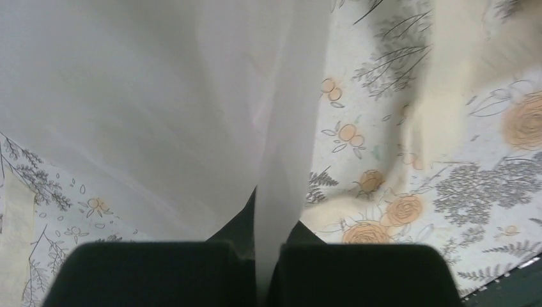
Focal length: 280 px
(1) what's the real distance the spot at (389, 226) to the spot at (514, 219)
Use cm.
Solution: Approximately 9.9 cm.
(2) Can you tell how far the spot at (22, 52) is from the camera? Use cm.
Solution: Around 18.4 cm.
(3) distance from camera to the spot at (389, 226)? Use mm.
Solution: Looks like 225 mm.
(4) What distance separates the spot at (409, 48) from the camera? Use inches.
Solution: Maybe 6.8 in.
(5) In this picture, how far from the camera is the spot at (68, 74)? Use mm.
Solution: About 188 mm.
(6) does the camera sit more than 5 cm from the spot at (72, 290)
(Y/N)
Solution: N
